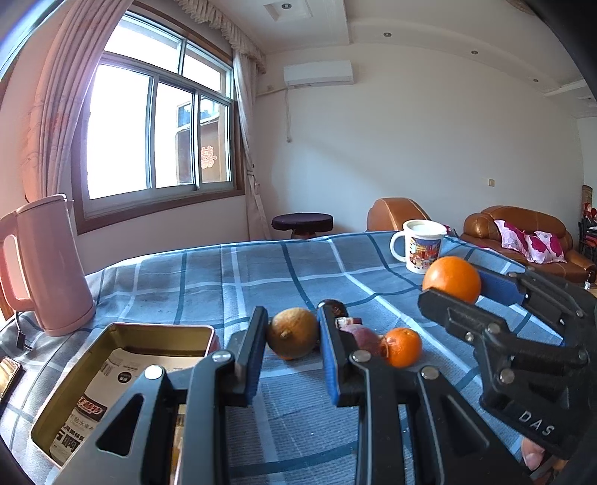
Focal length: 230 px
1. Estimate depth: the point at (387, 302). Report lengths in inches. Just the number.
12.5
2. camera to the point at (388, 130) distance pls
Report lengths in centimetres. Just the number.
205.7
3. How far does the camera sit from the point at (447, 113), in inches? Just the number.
69.9
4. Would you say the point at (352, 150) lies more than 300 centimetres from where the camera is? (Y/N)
N
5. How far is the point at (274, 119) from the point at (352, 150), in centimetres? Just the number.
97.2
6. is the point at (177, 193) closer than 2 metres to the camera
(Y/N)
Y
